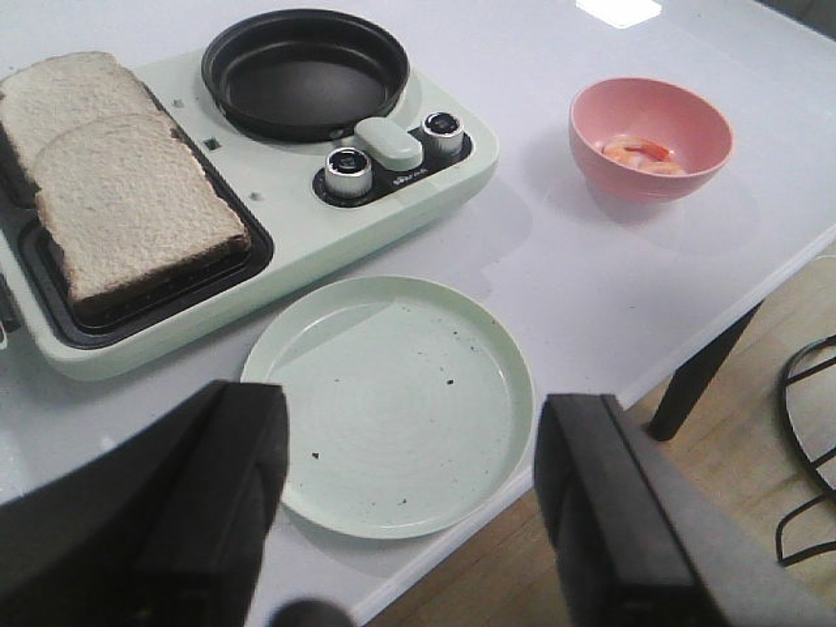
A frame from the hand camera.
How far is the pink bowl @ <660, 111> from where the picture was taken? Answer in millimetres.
approximately 586 millimetres
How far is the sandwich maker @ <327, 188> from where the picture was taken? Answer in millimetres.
approximately 456 millimetres
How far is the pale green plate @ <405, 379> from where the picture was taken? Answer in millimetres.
approximately 429 millimetres
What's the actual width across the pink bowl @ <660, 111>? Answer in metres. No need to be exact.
approximately 0.14 metres
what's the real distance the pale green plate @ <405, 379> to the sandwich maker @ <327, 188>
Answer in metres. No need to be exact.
approximately 0.15 metres
